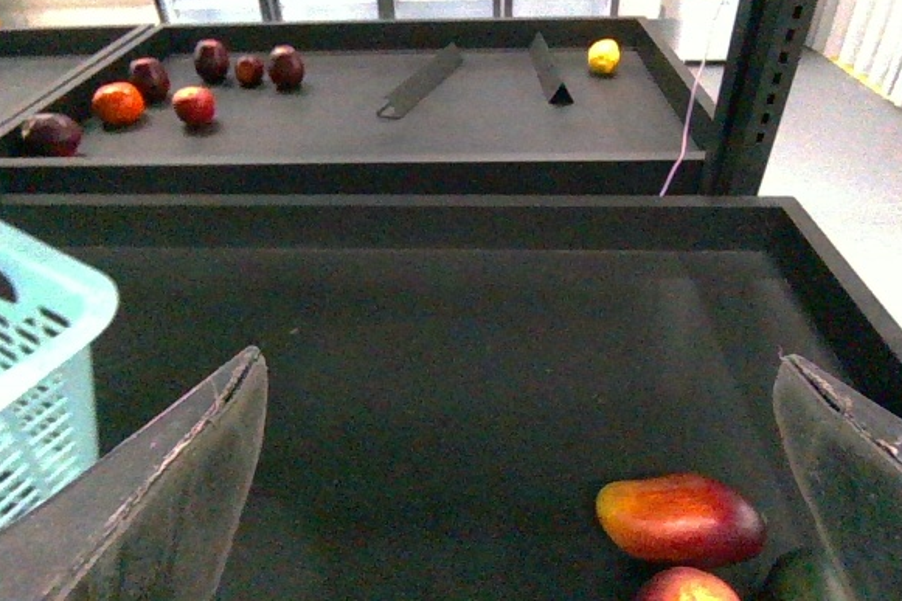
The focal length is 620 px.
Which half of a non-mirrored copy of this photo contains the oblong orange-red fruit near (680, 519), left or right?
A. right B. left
A
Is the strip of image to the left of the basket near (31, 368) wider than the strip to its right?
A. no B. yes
A
